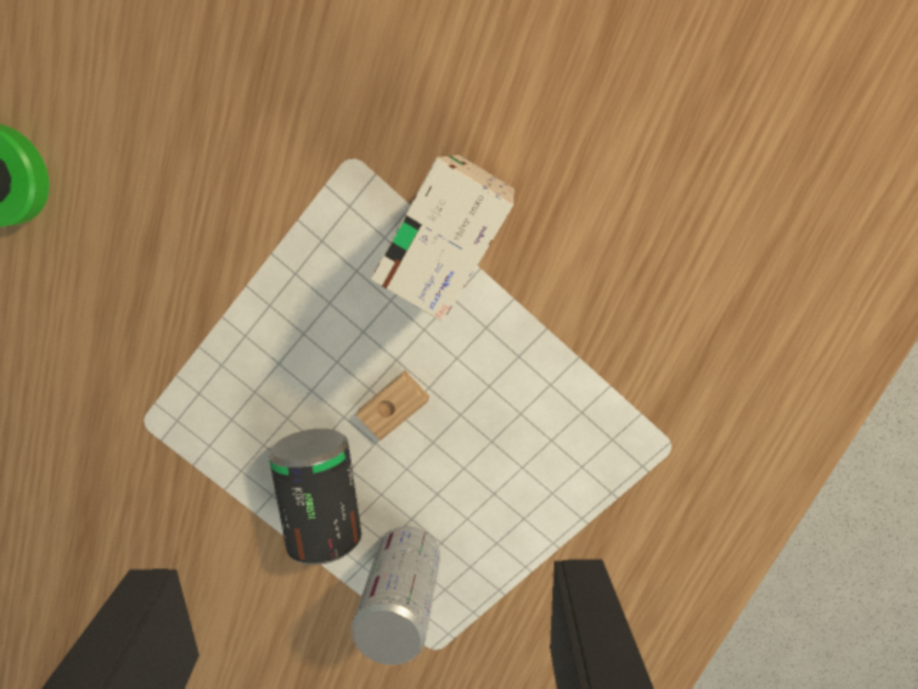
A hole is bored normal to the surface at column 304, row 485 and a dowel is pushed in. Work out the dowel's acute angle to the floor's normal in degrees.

8°

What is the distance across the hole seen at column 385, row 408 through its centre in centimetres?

1.8 cm

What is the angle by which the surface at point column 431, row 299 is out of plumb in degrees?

90°

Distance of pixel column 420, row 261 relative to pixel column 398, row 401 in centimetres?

22.1 cm

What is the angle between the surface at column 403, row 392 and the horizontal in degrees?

1°

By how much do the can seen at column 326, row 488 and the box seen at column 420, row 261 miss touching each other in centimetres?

18.7 cm

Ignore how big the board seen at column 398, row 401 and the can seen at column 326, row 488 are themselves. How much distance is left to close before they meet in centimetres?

2.1 cm

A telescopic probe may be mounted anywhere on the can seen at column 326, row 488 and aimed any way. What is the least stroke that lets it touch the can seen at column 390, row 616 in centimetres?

2.3 cm

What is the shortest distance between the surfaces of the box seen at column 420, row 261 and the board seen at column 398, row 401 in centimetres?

10.8 cm

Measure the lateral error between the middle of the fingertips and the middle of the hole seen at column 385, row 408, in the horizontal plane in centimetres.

17.6 cm

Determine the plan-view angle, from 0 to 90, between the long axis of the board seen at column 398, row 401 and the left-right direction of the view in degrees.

42°

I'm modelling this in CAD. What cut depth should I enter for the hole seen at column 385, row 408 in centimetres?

0.8 cm

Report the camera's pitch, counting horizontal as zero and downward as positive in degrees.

72°

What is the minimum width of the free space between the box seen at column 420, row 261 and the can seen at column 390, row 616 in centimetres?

26.8 cm

